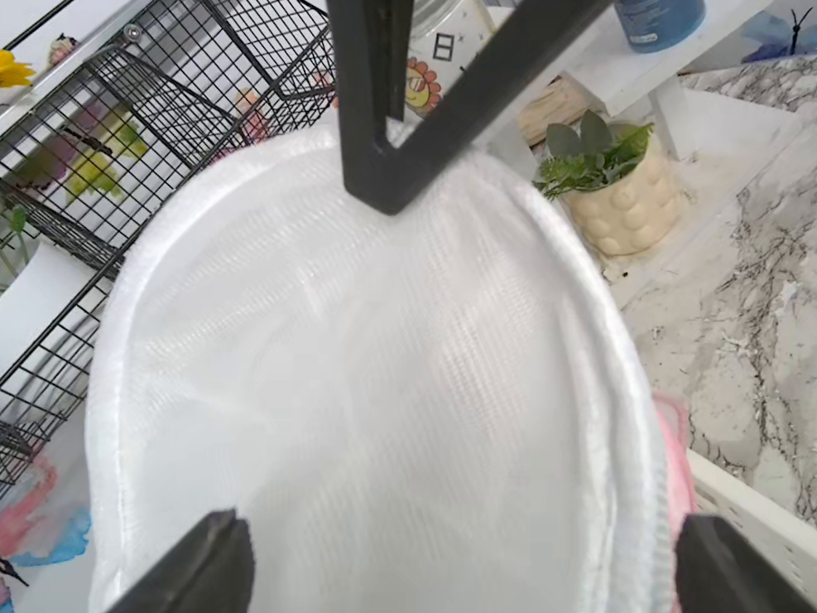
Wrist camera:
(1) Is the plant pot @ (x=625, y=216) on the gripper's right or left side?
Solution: right
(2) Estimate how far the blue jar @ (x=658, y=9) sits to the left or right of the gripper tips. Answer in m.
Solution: 0.154 m right
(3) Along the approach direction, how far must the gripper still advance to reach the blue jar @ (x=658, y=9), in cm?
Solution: roughly 39.0 cm
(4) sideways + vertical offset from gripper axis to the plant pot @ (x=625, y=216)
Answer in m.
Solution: 0.147 m right, 0.129 m down
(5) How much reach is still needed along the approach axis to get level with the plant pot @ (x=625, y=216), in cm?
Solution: roughly 38.0 cm
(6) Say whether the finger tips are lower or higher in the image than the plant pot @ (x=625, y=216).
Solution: lower
